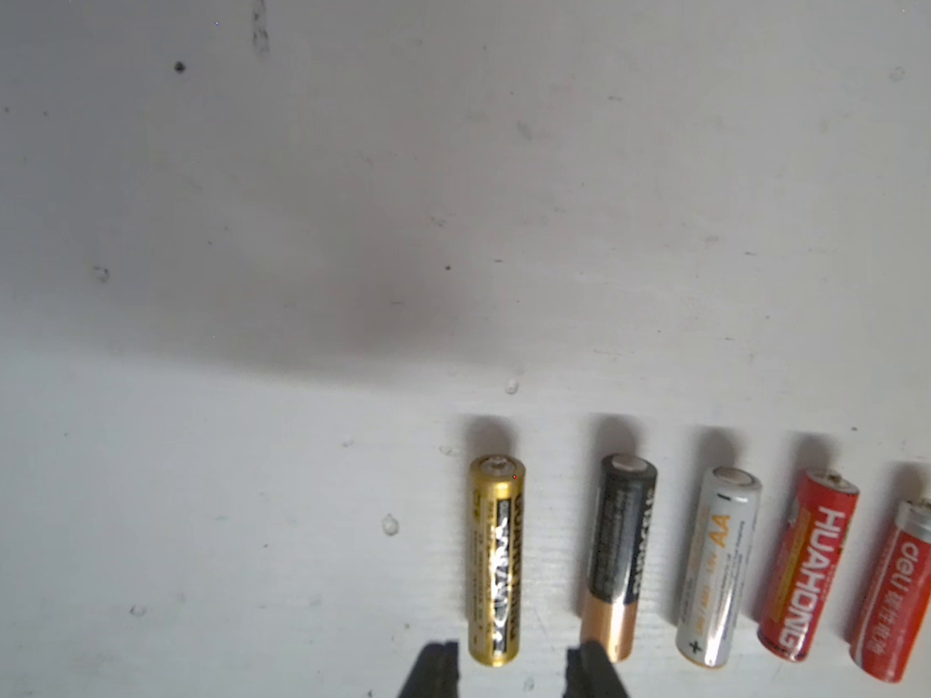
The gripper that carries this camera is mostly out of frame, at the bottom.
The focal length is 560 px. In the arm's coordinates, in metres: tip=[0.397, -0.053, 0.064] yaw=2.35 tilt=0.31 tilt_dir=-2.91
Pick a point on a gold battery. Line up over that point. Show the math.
Gold battery: pixel (493, 472)
Where the gripper would land: (491, 543)
Gap right in the picture ≈ 0.001 m
Gap up in the picture ≈ 0.016 m
Picture right, in the arm's axes = (cos(yaw), sin(yaw)) = (cos(2.35), sin(2.35)) = (-0.703, 0.711)
Picture up, in the arm's axes = (-sin(yaw), cos(yaw)) = (-0.711, -0.703)
Move = gap right × picture right + gap up × picture up = 0.001 × (-0.703, 0.711) + 0.016 × (-0.711, -0.703) = (-0.012, -0.011) m
Goal = tip + move = (0.397, -0.053) + (-0.012, -0.011) = (0.385, -0.064) m
Distance to move = √((-0.012)² + (-0.011)²) = 0.016 m
Lined up to begin with (within 0.02 m)? 0.016 < 0.02, so yes
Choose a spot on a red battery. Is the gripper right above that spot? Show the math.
Red battery: pixel (827, 497)
Where the gripper would land: (491, 543)
Gap right in the picture ≈ 0.085 m
Gap up in the picture ≈ 0.005 m
Picture right, in the arm's axes = (cos(yaw), sin(yaw)) = (cos(2.35), sin(2.35)) = (-0.703, 0.711)
Picture up, in the arm's axes = (-sin(yaw), cos(yaw)) = (-0.711, -0.703)
Move = gap right × picture right + gap up × picture up = 0.085 × (-0.703, 0.711) + 0.005 × (-0.711, -0.703) = (-0.063, 0.057) m
Goal = tip + move = (0.397, -0.053) + (-0.063, 0.057) = (0.334, 0.004) m
Distance to move = √((-0.063)² + 0.057²) = 0.085 m
Lined up (within 0.02 m)? 0.085 ≥ 0.02, so no
